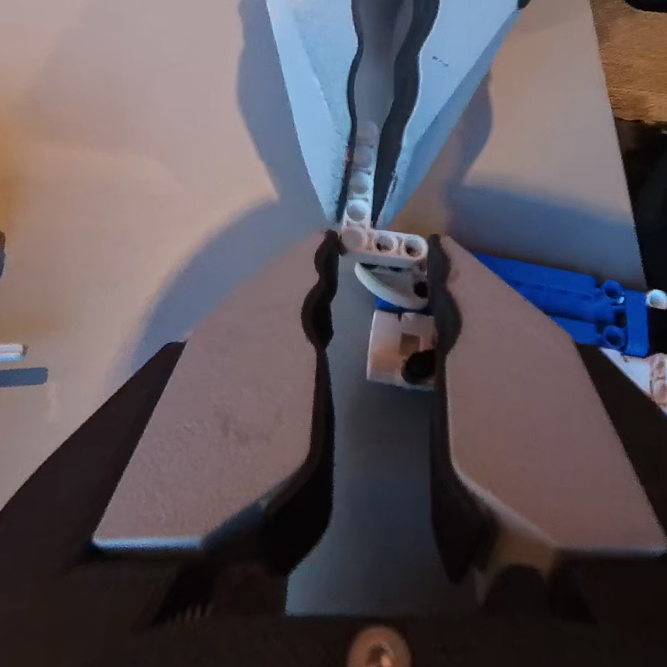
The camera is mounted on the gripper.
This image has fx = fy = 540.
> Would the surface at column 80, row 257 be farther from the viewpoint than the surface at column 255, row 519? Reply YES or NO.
YES
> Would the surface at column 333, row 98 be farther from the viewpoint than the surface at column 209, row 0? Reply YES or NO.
NO
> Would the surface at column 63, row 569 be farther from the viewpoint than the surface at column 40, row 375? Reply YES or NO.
NO
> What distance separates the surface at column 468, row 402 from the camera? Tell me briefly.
The camera sees the surface at column 468, row 402 at a depth of 3.2 inches.
